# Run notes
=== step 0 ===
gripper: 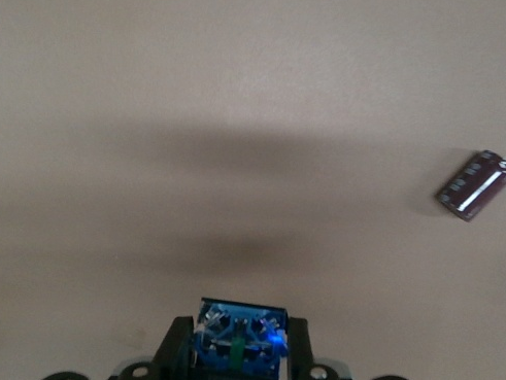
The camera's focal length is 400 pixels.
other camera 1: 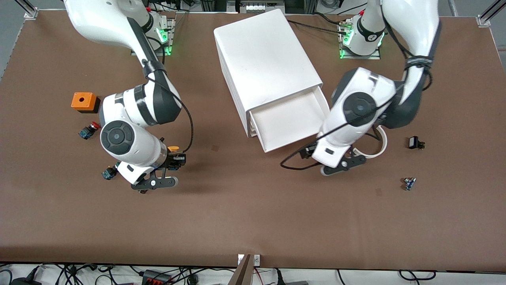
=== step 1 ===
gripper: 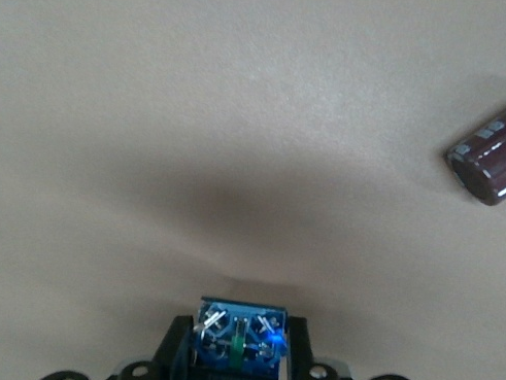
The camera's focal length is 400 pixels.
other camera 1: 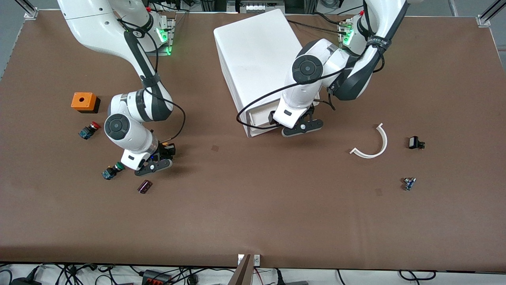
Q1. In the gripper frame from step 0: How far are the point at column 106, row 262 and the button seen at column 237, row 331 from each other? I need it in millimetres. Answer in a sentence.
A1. That's roughly 232 millimetres.

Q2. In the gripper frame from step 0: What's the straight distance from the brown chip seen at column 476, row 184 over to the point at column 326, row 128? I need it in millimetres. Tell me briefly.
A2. About 121 millimetres.

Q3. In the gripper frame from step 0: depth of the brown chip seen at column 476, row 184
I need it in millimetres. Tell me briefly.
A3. About 292 millimetres.

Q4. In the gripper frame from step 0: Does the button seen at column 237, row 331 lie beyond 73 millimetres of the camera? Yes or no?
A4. yes

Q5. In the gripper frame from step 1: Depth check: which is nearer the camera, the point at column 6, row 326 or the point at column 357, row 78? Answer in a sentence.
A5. That's the point at column 357, row 78.

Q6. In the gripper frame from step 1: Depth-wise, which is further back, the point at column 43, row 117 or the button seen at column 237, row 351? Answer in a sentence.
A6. The point at column 43, row 117 sits farther back.

